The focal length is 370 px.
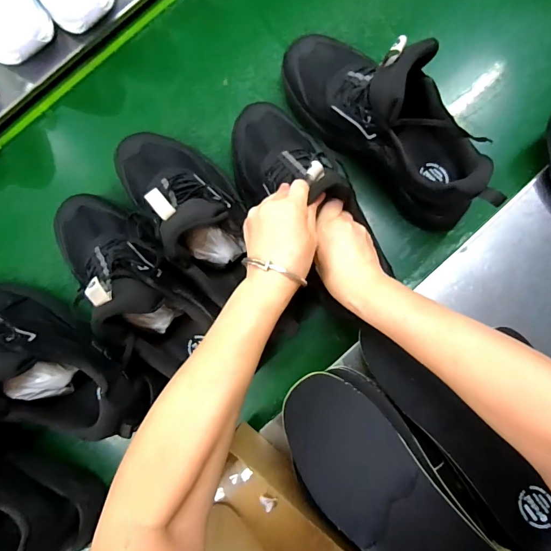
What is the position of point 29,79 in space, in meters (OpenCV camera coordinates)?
(-0.327, -0.263, 0.556)

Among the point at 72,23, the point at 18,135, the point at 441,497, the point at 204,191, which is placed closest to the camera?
the point at 441,497

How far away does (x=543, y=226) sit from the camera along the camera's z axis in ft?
1.55

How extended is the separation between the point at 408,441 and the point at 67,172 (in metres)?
0.59

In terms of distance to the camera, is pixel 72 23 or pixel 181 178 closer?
pixel 181 178

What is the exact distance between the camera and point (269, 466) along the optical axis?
0.43 meters

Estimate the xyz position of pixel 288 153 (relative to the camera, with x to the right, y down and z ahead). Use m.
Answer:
(0.020, -0.145, 0.457)

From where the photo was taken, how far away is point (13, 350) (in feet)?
1.41

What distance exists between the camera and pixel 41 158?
0.59m

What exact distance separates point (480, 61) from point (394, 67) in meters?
0.29

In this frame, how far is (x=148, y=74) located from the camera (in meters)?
0.59

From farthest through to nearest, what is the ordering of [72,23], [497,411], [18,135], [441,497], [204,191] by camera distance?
[18,135]
[72,23]
[204,191]
[441,497]
[497,411]

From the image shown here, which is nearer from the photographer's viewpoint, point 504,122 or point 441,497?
point 441,497

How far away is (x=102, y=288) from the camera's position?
38.6 centimetres

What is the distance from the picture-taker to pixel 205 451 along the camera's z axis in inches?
10.94

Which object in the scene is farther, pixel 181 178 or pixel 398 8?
pixel 398 8

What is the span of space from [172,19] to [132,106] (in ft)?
0.49

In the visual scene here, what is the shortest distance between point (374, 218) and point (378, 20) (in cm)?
29.5

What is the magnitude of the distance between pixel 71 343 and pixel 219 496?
268 mm

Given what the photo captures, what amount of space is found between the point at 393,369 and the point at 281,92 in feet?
1.39

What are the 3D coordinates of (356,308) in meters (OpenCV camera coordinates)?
(0.083, 0.034, 0.361)

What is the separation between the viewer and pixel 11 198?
0.59 m

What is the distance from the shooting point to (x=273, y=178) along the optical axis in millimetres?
449
